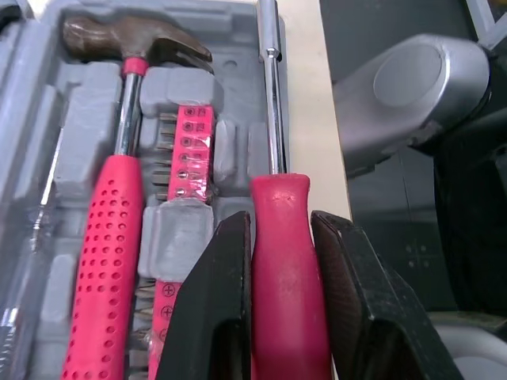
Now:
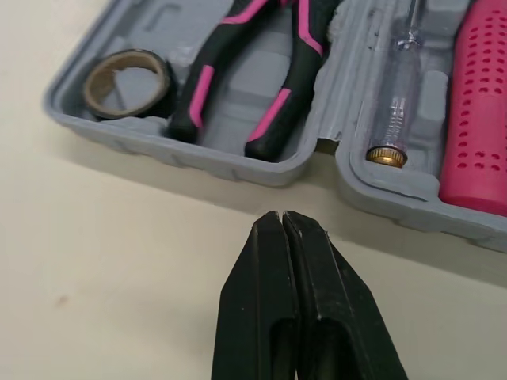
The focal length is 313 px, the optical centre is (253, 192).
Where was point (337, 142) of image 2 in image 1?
out of view
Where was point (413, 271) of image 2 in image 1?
out of view
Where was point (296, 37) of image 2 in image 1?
out of view
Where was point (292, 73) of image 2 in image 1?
out of view
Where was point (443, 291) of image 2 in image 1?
out of view
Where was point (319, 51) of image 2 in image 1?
out of view
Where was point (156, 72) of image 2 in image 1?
out of view
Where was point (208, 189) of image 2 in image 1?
out of view
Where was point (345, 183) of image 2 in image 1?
out of view
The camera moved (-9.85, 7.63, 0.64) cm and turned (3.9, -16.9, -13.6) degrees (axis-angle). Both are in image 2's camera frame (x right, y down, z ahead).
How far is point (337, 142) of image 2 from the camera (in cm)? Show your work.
Match in image 1: out of view, so can't triangulate
Depth ≈ 11.0 cm
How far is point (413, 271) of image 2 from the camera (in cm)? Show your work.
Match in image 1: out of view, so can't triangulate
Depth ≈ 10.8 cm
